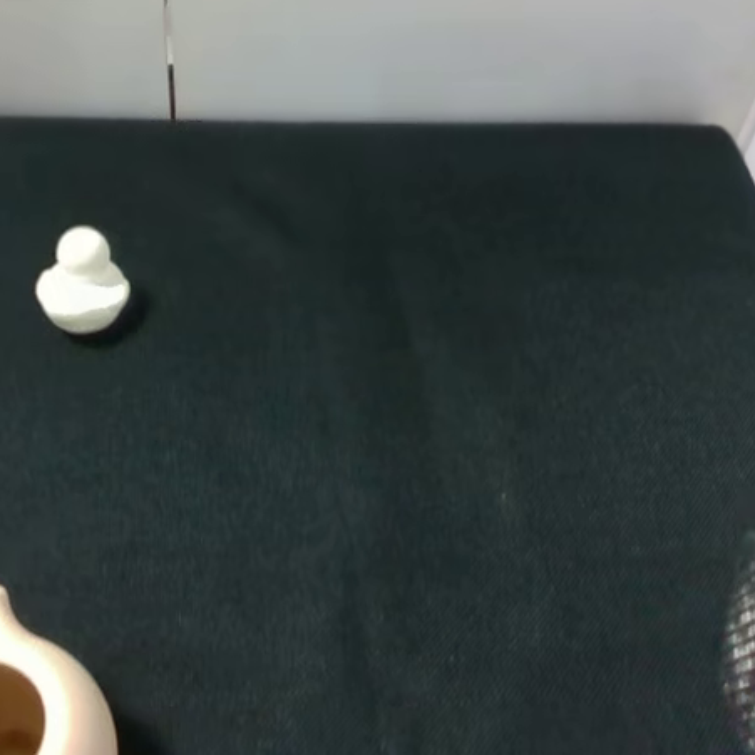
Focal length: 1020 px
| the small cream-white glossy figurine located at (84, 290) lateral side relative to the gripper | left |
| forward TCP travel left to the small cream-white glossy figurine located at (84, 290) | 15in |
